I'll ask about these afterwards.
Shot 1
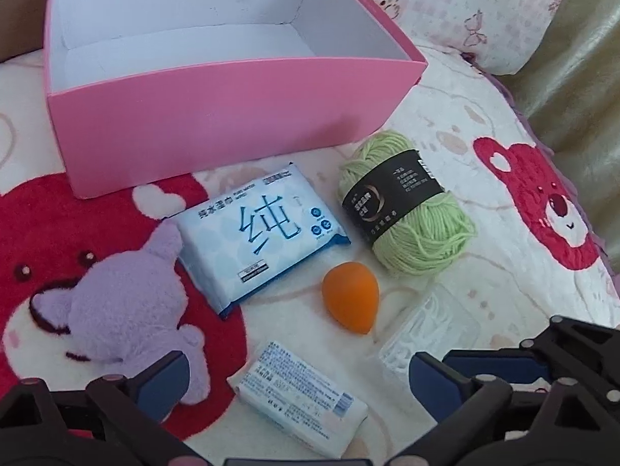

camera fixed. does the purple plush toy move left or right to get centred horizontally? Right.
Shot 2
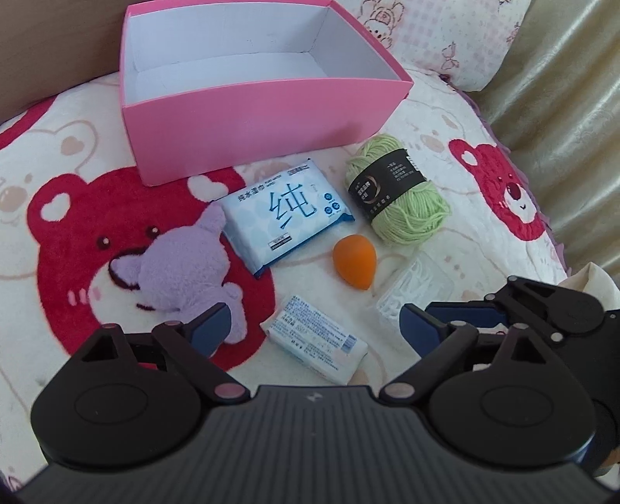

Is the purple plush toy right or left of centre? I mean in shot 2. Left.
